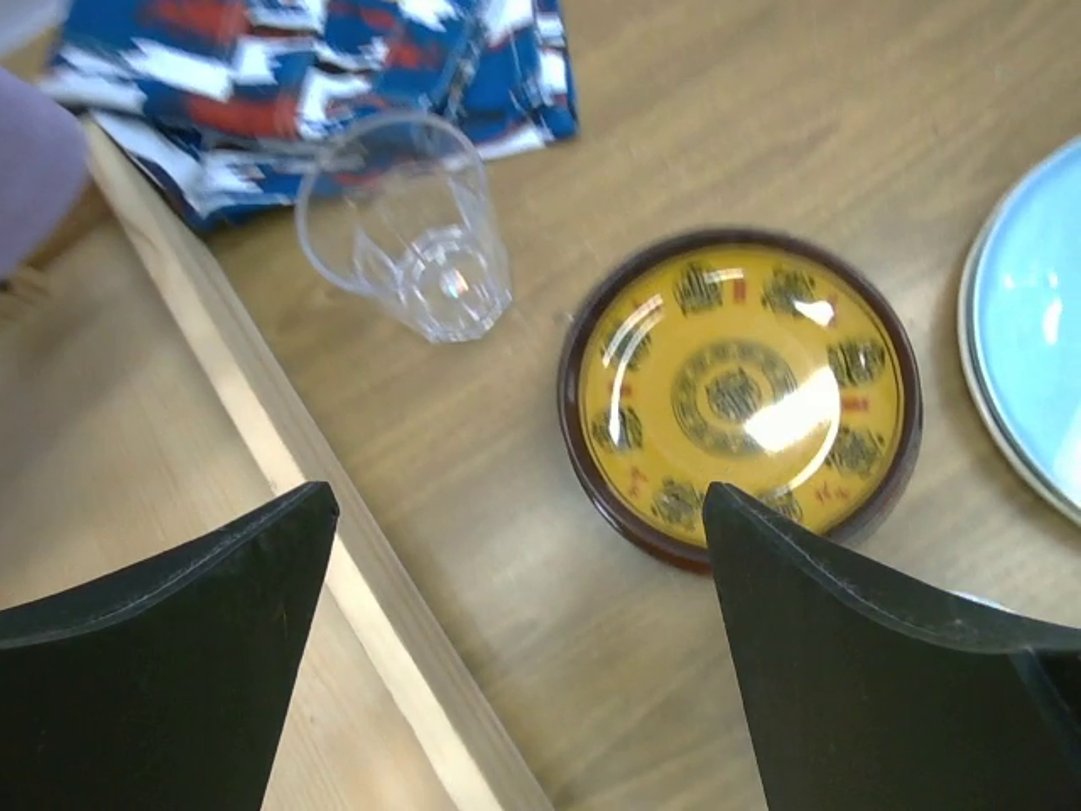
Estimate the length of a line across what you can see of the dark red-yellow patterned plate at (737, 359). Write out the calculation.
Physical span ≈ 15.1 cm
Edge pixels: (563, 427), (913, 357)
Apparent span = √((913 − 563)² + (427 − 357)²) = 357 px
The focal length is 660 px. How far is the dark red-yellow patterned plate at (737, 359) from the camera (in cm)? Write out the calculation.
Distance from the camera = focal length × physical span / apparent span = 660 × 15.1 / 357 = 27.9 cm
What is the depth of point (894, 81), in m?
0.344
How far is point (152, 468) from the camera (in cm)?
36.5
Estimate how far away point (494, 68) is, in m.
0.377
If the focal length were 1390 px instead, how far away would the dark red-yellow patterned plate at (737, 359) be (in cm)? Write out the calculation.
Distance from the camera = focal length × physical span / apparent span = 1390 × 15.1 / 357 = 58.8 cm
